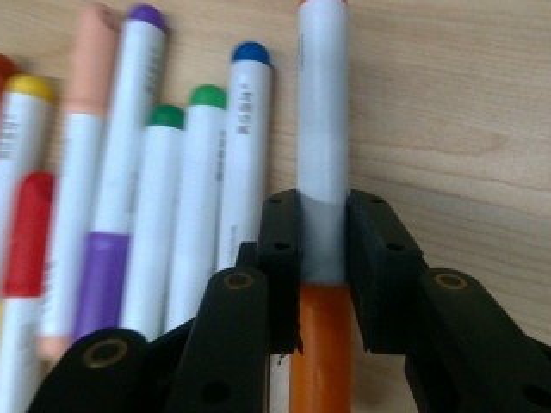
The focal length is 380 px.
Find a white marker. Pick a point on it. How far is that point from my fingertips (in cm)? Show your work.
Where the fingertips would meet: pixel (314, 227), depth: about 11.2 cm
White marker: pixel (248, 97), depth: about 12.7 cm
Ahead = object depth - fingertip depth = 12.7 - 11.2 = 1.5 cm
Right of the fingertips: about -2.1 cm
Down from the fingertips: about -4.3 cm
Distance = sqrt(ahead^2 + right^2 + down^2) = sqrt(1.5^2 + (-2.1)^2 + (-4.3)^2) = 5.0 cm
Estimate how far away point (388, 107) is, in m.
0.132
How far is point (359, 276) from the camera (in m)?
0.086
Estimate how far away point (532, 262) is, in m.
0.116
